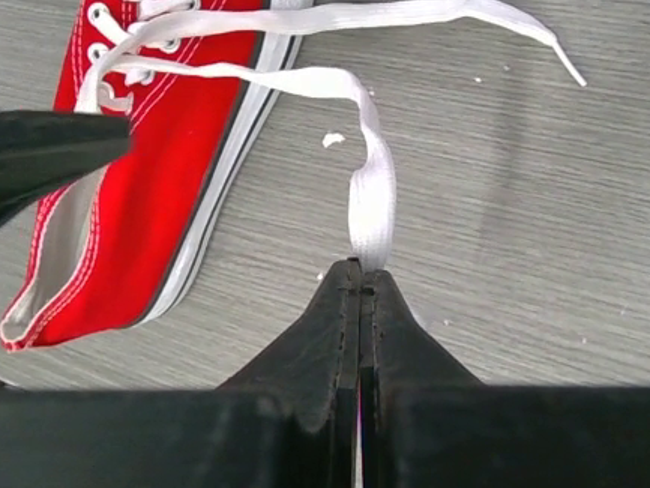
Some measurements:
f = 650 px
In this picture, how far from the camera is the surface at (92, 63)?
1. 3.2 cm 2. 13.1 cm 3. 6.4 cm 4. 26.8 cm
4.

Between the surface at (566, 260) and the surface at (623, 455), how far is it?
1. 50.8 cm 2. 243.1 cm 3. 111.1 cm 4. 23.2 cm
4.

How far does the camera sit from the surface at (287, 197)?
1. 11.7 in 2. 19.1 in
1.

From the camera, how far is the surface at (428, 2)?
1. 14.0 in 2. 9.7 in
2.

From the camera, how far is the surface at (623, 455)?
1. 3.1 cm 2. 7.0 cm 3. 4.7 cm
1.

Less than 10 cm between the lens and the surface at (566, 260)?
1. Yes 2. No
2.

